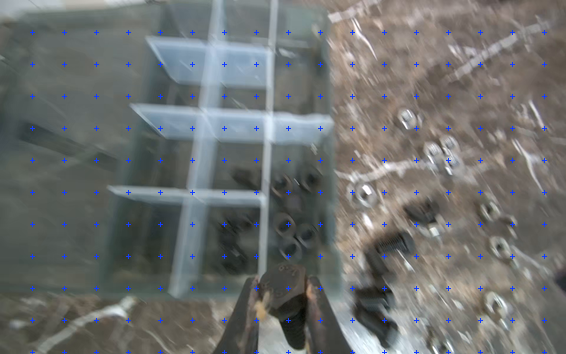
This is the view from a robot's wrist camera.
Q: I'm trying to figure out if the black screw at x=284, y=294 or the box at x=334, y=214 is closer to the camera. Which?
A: The black screw.
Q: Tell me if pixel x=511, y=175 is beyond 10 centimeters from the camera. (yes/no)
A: Yes.
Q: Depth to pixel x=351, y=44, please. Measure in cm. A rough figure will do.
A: 29 centimeters.
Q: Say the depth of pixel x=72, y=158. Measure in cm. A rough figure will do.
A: 22 centimeters.
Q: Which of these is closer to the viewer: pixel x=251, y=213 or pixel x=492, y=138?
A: Pixel x=251, y=213.
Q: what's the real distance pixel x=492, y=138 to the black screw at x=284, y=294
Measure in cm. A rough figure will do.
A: 34 centimeters.
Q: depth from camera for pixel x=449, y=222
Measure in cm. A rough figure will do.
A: 23 centimeters.
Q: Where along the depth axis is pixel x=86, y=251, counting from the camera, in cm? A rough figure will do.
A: 20 centimeters.
